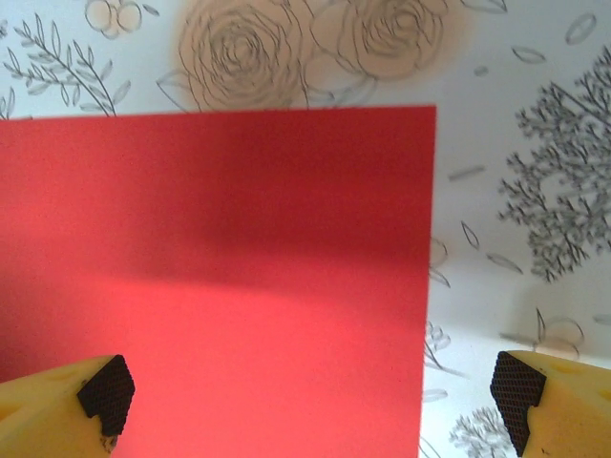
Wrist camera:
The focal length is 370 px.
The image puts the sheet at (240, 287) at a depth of 118 mm.
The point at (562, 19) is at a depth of 89 mm.
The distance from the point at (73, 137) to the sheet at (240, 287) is 74 mm.
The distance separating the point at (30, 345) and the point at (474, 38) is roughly 179 mm.
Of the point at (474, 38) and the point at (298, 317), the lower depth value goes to the point at (474, 38).
